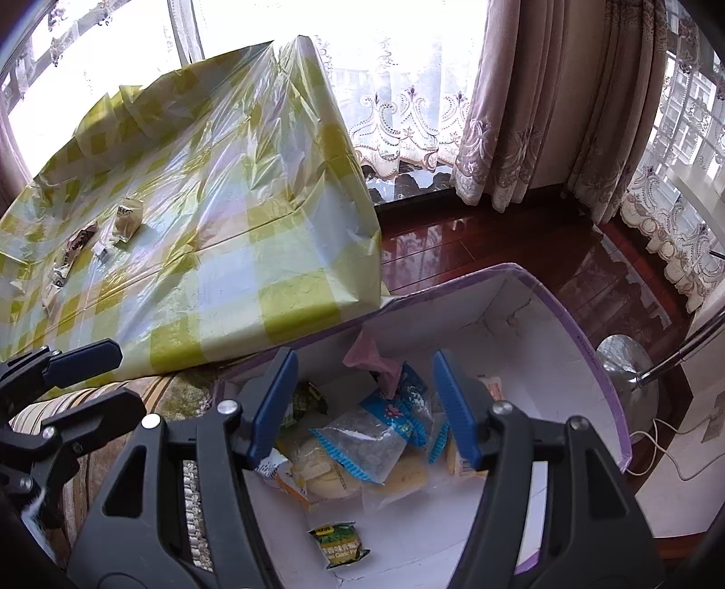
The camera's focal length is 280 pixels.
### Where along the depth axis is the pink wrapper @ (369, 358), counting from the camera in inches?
~8.8 inches

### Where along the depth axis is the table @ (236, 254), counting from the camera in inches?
~9.3 inches

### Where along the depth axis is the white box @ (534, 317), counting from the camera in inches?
~9.8 inches

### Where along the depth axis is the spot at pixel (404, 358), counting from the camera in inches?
~11.9 inches

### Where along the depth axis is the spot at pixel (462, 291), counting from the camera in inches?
~9.9 inches

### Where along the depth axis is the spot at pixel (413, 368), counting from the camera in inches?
~11.5 inches

